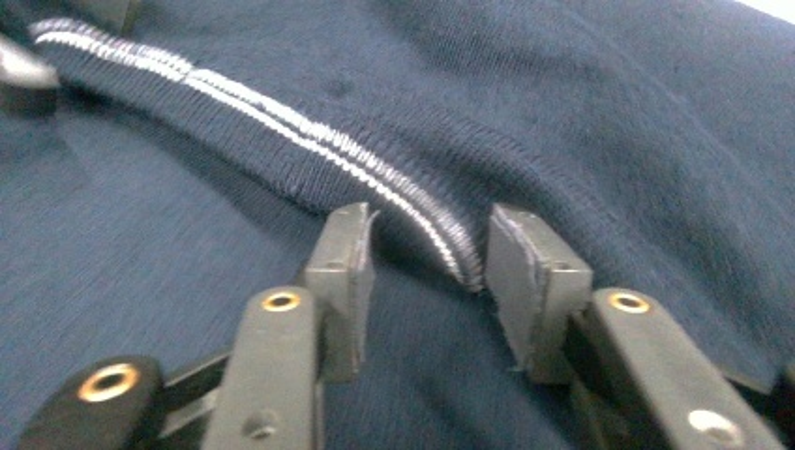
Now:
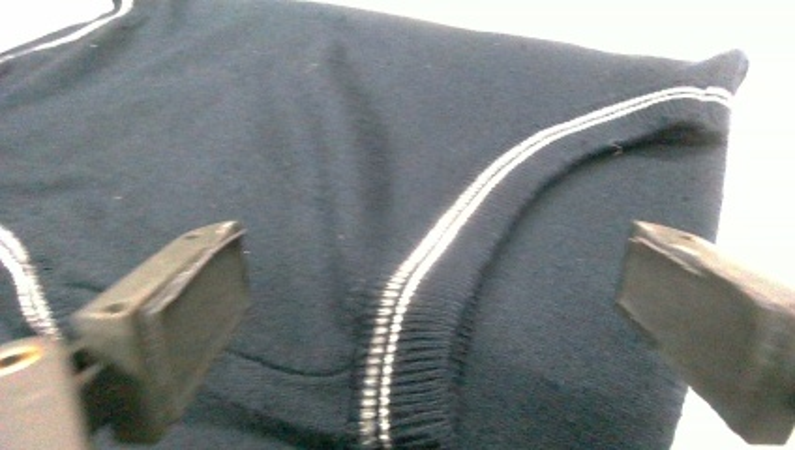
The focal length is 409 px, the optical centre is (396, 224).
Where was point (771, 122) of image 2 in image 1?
out of view
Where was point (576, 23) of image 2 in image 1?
out of view
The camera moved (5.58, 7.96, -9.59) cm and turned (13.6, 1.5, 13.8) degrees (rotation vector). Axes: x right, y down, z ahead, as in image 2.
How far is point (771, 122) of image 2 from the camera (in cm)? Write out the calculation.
Same point in image 1: out of view, so can't triangulate
Depth ≈ 20.0 cm
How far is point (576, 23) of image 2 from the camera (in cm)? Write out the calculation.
Same point in image 1: out of view, so can't triangulate
Depth ≈ 30.0 cm
